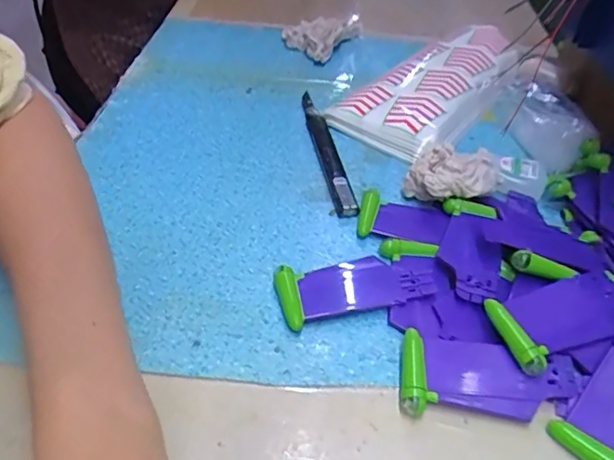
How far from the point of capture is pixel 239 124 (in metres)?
0.429

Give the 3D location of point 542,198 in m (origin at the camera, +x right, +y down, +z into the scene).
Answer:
(0.171, -0.023, 0.381)

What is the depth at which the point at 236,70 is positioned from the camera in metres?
0.500

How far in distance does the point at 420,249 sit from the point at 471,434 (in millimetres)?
117

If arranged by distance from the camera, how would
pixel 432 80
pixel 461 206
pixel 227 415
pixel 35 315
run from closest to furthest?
pixel 35 315 < pixel 227 415 < pixel 461 206 < pixel 432 80

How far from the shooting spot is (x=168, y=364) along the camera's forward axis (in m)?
0.273

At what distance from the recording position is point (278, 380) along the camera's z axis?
271 millimetres

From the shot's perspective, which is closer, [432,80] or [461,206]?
[461,206]

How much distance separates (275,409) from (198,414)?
3.8 centimetres

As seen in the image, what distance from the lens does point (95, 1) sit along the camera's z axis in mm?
657

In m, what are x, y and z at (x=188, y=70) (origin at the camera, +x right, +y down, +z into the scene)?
(-0.112, -0.150, 0.490)

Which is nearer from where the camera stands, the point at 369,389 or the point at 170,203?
the point at 369,389

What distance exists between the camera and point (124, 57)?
676 millimetres

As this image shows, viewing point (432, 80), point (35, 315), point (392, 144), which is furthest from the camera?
point (432, 80)

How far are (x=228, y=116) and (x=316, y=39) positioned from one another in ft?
0.437

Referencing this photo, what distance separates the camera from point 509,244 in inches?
12.31

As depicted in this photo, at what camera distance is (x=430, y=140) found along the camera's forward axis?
1.310 feet

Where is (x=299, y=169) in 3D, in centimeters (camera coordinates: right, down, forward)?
(-0.6, -4.6, 39.6)

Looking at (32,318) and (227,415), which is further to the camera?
(227,415)

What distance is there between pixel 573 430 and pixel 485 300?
0.075 m

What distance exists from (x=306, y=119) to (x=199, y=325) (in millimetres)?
215

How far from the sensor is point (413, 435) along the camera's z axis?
257mm

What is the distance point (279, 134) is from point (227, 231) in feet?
0.385
